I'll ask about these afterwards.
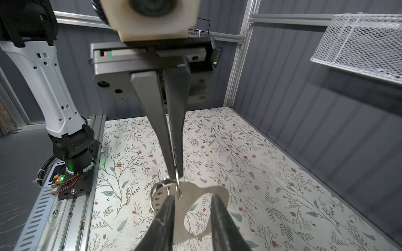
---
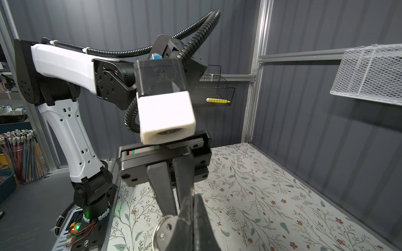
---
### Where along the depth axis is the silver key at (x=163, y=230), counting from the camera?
119 millimeters

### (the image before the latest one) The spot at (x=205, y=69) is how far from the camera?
136 millimeters

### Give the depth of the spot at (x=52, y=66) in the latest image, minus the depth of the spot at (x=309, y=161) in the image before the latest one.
-295 millimeters

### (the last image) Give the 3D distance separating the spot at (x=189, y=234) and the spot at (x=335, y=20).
719 millimeters

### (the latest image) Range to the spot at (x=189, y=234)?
62 millimeters

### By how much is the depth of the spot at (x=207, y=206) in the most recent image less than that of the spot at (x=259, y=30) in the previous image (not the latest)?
230 millimeters

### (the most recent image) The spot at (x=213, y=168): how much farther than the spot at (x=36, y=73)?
364 millimeters

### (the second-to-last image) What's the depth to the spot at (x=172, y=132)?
109 millimeters

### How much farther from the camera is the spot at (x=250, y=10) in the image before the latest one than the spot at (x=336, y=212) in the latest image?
247 millimeters

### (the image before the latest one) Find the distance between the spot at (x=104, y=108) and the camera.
699 millimeters

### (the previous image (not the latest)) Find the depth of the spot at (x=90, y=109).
675 millimeters

